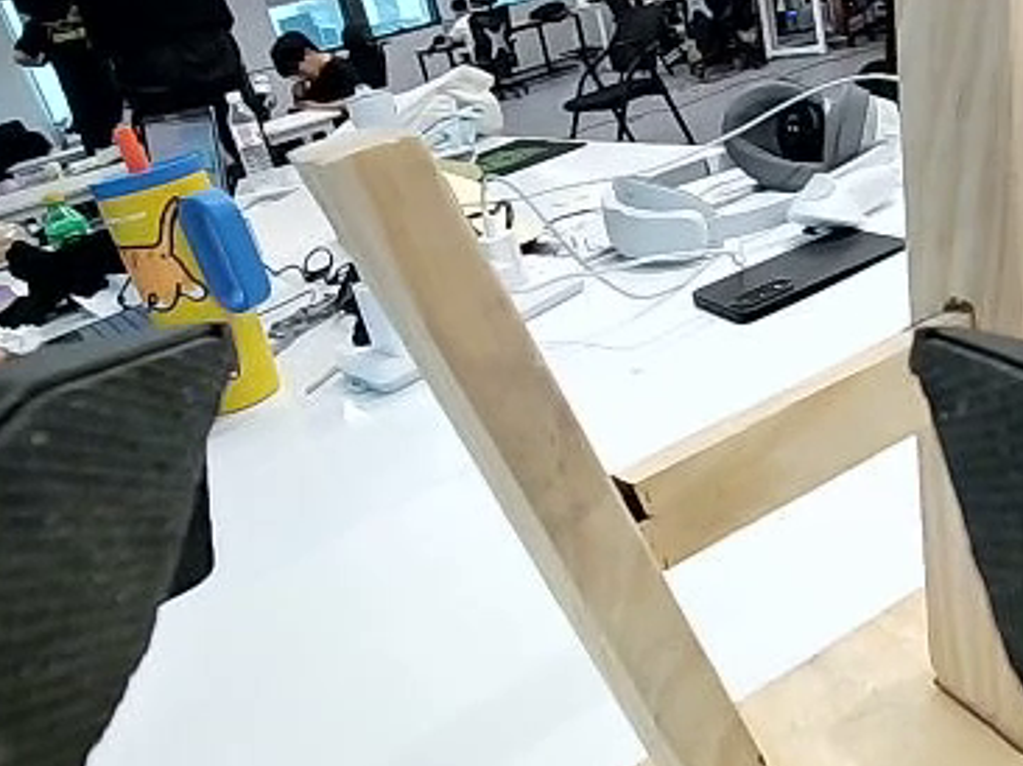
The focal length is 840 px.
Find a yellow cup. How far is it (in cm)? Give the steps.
Pixel: (183, 236)
Edge pixels: (148, 169), (263, 399)
Apparent span = sqrt((263 - 148)^2 + (399 - 169)^2) = 257 px
Physical span ≈ 20.6 cm
Depth = focal length * physical span / apparent span = 840 * 20.6 / 257 = 67.3 cm
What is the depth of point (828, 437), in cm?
21.9
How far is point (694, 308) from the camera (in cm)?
66.2
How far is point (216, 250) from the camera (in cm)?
64.9
